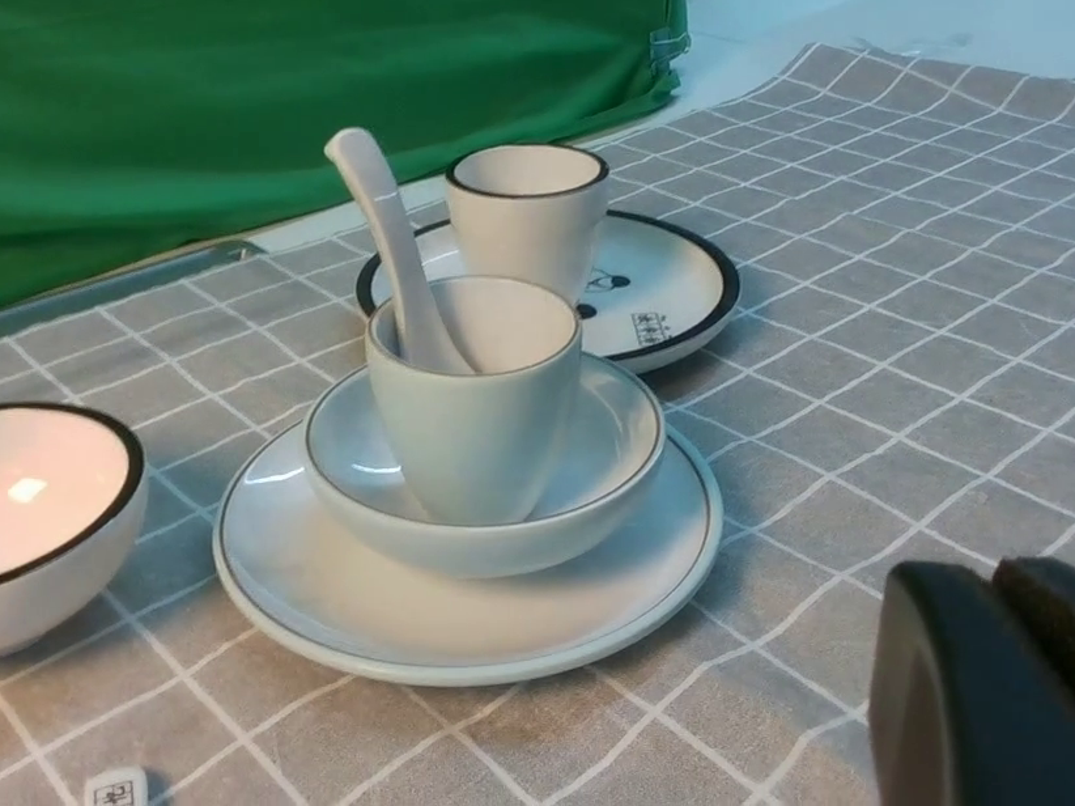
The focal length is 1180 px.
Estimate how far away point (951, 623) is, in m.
0.101
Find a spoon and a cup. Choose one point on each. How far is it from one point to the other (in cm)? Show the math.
Spoon: at (356, 153), depth ≈ 35.5 cm
Cup: at (477, 424), depth ≈ 38.0 cm
Offset across the image ≈ 9.0 cm
Depth offset = 38.0 - 35.5 = 2.5 cm
Distance = √(offset across the image² + depth offset²) = √(9.0² + 2.5²) = 9.3 cm
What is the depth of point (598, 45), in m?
0.859
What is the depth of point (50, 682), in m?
0.379
